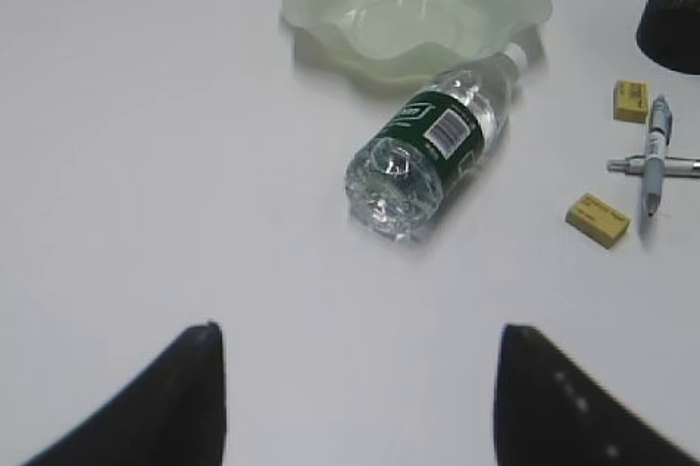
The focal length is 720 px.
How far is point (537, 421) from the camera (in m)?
0.096
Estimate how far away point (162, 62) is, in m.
0.572
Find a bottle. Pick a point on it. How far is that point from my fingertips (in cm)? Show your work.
Where the fingertips would meet: at (359, 395), depth ≈ 12.0 cm
Bottle: at (399, 178), depth ≈ 41.9 cm
Ahead = object depth - fingertip depth = 41.9 - 12.0 = 29.9 cm
Right of the fingertips ≈ 3.0 cm
Down from the fingertips ≈ -3.7 cm
Total distance = √(ahead² + right² + down²) = √(29.9² + 3.0² + (-3.7)²) = 30.3 cm
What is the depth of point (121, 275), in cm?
43.2
